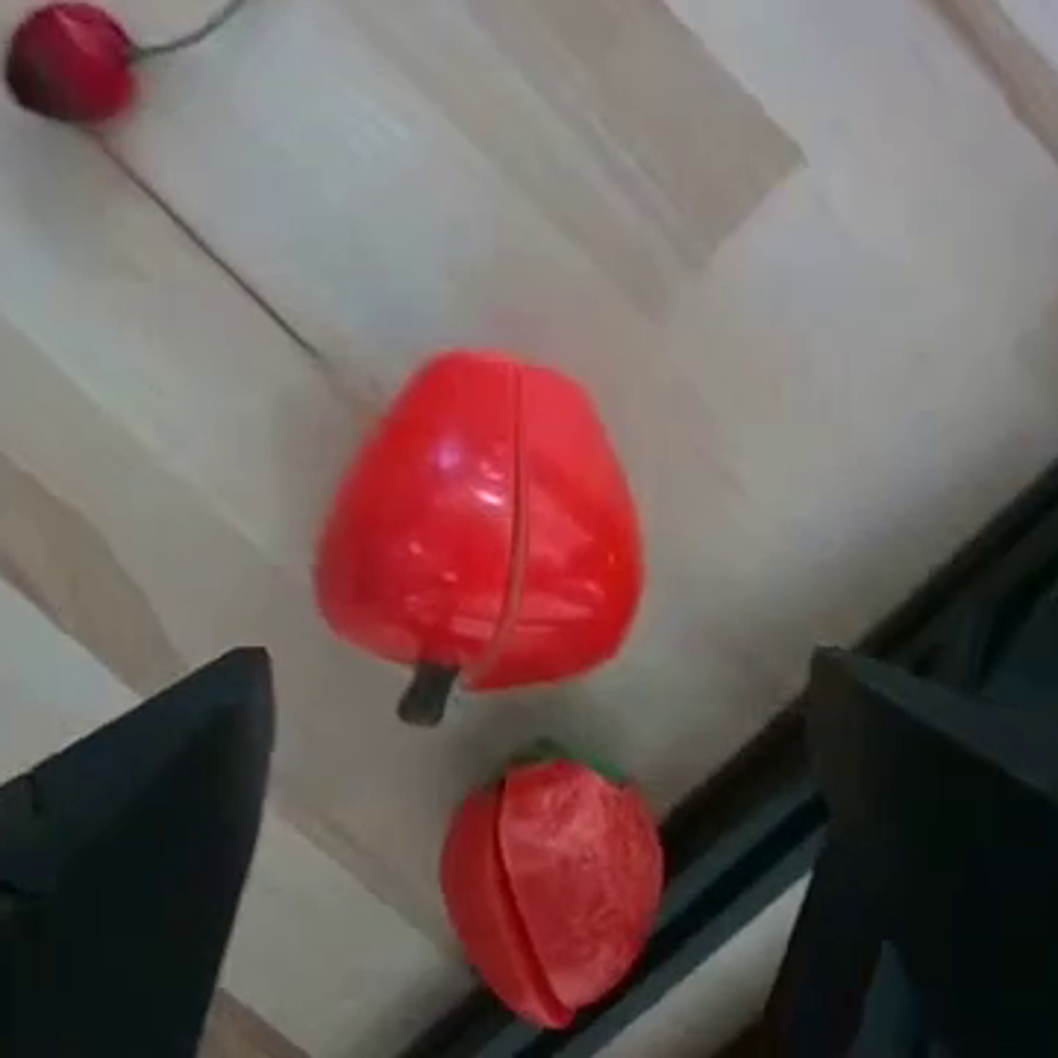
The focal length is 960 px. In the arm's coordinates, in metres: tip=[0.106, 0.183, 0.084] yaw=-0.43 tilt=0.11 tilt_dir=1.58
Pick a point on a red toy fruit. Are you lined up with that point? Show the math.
Red toy fruit: pixel (477, 574)
Going straight down, the gripper lands at: (560, 566)
Gap right in the image ≈ -0.013 m
Gap up in the image ≈ -0.002 m
Image right, in the arm's axes = (cos(yaw), sin(yaw)) = (cos(-0.43), sin(-0.43)) = (0.909, -0.417)
Image up, in the arm's axes = (-sin(yaw), cos(yaw)) = (0.417, 0.909)
Move = gap right · image right + gap up · image up = -0.013 · (0.909, -0.417) + (-0.002) · (0.417, 0.909) = (-0.013, 0.004) m
New position = tip + move = (0.106, 0.183) + (-0.013, 0.004) = (0.093, 0.187) m
Length of the move = √((-0.013)² + 0.004²) = 0.014 m
Lined up (within 0.02 m)? 0.014 < 0.02, so yes
